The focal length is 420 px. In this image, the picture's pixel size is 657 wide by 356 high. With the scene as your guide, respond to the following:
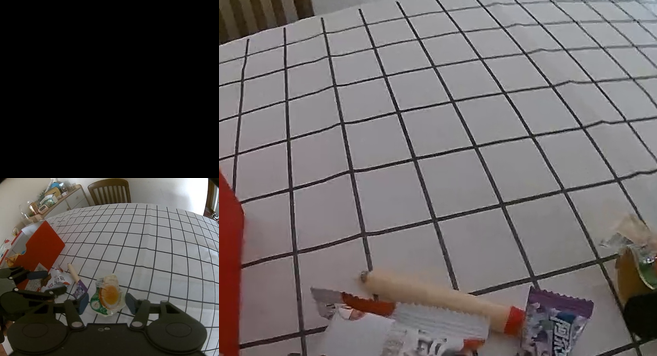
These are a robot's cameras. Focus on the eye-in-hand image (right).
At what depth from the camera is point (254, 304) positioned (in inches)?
7.49

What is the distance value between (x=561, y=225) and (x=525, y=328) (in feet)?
0.231

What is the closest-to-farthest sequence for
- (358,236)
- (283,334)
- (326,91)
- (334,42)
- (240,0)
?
(283,334)
(358,236)
(326,91)
(334,42)
(240,0)

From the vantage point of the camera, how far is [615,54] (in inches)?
13.21

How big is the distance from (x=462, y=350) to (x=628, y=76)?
0.857 feet

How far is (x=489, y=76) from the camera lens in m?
0.309

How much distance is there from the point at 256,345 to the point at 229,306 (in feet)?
0.076

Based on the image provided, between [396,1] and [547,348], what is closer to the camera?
[547,348]

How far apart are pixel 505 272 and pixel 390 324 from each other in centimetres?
6.9

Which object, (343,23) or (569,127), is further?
(343,23)

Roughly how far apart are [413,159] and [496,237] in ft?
0.234

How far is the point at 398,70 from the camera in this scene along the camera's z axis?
0.318 metres

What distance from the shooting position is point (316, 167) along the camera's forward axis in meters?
0.252

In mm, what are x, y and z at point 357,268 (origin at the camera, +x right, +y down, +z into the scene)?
(-39, 44, 203)

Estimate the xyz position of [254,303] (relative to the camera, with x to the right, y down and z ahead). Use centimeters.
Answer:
(-9.0, 6.0, 19.1)

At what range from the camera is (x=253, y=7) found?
851mm

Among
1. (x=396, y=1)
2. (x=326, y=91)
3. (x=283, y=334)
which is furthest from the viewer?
(x=396, y=1)

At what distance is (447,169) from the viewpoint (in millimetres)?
247

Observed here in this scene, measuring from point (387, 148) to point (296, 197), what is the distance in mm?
62

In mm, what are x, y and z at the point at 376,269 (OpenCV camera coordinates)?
(-30, 44, 203)

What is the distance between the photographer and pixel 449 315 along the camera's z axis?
0.172 meters

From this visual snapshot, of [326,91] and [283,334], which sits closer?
[283,334]

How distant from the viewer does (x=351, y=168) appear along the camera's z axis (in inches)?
9.85
